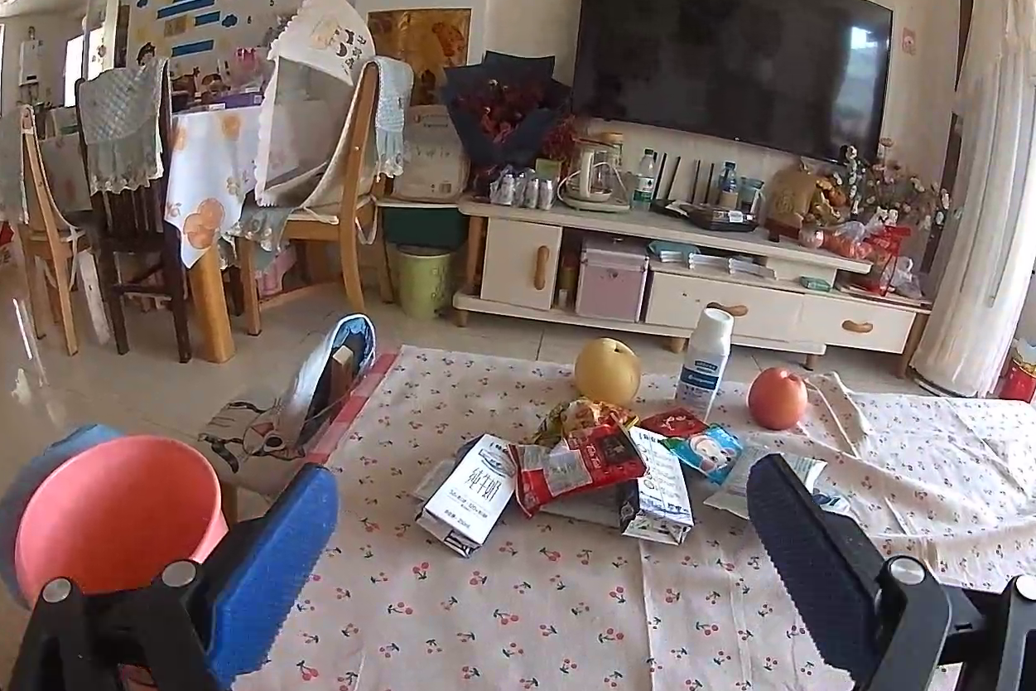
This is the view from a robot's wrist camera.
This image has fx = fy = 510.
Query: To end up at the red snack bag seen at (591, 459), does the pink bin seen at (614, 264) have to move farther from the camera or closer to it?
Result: closer
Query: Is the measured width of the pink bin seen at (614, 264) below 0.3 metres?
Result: yes
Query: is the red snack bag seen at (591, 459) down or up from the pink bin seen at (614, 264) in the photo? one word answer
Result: down
